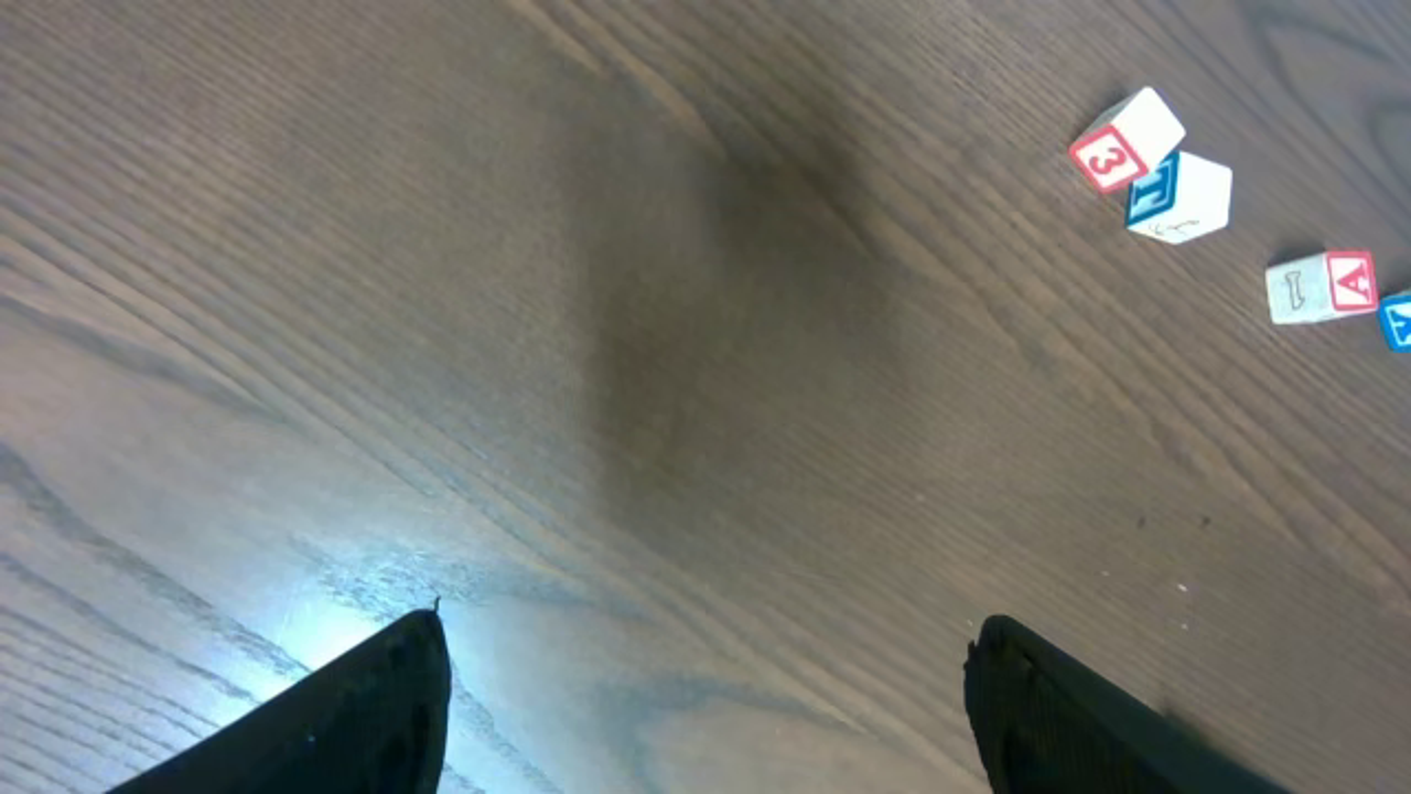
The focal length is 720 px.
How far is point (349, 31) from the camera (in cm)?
27.7
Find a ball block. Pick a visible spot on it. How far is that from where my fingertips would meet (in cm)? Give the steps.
Where the fingertips would meet: pixel (703, 651), depth ≈ 9.5 cm
Ball block: pixel (1319, 285), depth ≈ 34.1 cm
Ahead = object depth − fingertip depth = 34.1 − 9.5 = 24.6 cm
Right of the fingertips ≈ 29.5 cm
Down from the fingertips ≈ -8.8 cm
Distance = √(ahead² + right² + down²) = √(24.6² + 29.5² + (-8.8)²) = 39.4 cm
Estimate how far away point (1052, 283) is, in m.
0.34
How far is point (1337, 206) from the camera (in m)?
0.38
